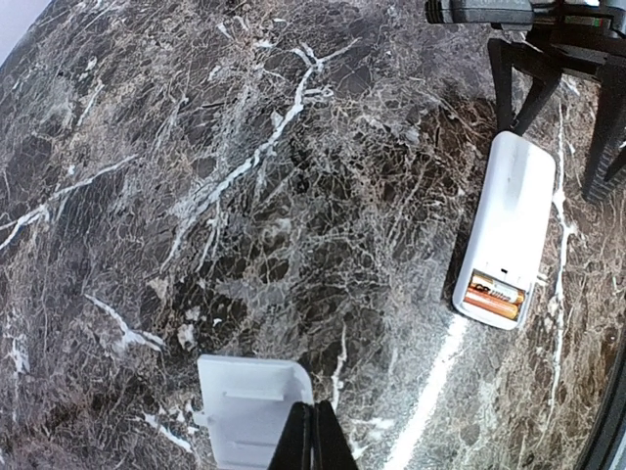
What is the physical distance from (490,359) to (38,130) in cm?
40.8

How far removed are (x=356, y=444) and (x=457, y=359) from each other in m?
0.084

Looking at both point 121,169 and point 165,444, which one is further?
point 121,169

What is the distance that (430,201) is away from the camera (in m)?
0.212

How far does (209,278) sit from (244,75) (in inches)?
5.92

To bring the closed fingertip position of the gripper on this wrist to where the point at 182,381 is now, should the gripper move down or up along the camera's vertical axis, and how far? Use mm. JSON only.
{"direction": "down", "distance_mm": 38}

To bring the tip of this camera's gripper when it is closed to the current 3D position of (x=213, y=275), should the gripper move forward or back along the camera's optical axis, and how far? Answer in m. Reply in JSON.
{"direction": "forward", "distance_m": 0.111}

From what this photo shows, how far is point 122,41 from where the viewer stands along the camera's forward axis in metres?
0.243

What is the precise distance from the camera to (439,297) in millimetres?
200

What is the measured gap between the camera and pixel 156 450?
0.180m

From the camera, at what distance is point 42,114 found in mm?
230

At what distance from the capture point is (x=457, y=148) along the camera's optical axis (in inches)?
8.66

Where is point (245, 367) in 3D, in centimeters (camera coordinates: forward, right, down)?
(9.2, -1.7, 3.8)

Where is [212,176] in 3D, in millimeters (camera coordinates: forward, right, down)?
(216, -61, -40)

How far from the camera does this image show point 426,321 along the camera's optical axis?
7.77 inches

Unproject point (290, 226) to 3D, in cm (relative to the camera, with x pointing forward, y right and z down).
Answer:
(20.9, -0.9, -0.6)

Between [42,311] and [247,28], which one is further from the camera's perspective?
[247,28]

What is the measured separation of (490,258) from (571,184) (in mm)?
122

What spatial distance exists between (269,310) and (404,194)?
0.114m

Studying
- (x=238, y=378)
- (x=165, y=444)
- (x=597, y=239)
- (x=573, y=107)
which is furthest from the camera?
(x=573, y=107)

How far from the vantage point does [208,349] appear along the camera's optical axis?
19.4 cm

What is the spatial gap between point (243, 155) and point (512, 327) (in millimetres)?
213

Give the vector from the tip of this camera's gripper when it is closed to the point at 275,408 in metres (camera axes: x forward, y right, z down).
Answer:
(0.001, -0.012, -0.001)

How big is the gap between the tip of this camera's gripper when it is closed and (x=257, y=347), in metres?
0.108

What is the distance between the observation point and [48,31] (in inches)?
9.98

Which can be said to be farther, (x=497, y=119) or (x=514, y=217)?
(x=497, y=119)

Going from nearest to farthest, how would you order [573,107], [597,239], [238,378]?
[238,378] → [597,239] → [573,107]
